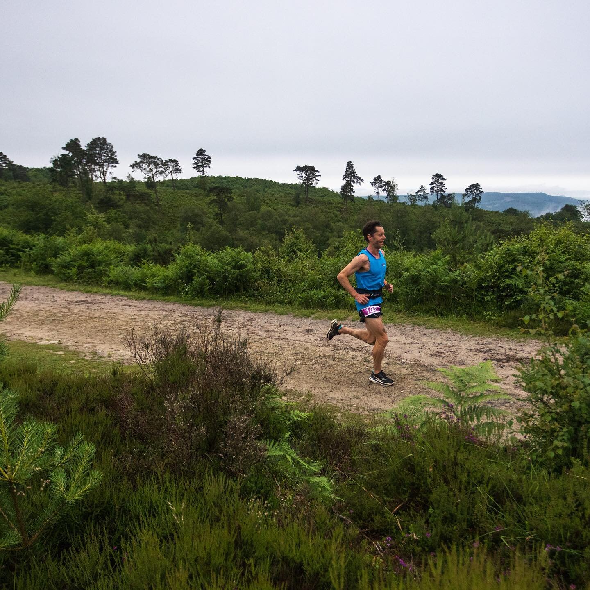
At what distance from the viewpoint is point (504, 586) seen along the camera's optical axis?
149 centimetres

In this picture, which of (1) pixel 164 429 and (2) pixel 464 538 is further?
(1) pixel 164 429

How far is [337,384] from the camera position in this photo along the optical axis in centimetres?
557

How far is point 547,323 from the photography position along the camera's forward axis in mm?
3031

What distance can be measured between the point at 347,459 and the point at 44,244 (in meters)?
18.3

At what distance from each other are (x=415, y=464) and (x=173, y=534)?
5.29 ft

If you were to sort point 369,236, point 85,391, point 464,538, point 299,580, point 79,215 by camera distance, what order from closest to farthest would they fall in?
point 299,580
point 464,538
point 85,391
point 369,236
point 79,215

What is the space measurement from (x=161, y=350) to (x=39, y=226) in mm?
45404

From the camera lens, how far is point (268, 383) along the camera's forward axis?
3.98 meters

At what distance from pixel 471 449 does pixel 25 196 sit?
51.6 meters

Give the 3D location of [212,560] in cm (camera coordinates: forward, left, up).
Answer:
(183, 38, -123)

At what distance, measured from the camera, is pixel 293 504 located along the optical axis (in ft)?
8.14

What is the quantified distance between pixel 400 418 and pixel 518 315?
5.95 metres

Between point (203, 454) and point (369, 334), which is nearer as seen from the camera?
point (203, 454)

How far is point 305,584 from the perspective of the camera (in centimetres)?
180

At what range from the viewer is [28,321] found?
29.6 feet

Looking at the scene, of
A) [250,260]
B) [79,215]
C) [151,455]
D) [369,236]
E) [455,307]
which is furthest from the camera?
[79,215]

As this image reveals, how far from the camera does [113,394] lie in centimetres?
410

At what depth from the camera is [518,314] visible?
26.8 ft

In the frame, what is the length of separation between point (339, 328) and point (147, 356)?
301 centimetres

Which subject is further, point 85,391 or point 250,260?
point 250,260

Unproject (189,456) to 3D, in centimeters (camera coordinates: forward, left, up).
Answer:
(287, 77, -117)

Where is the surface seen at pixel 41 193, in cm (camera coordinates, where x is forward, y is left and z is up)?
(4338, 2783, 1116)
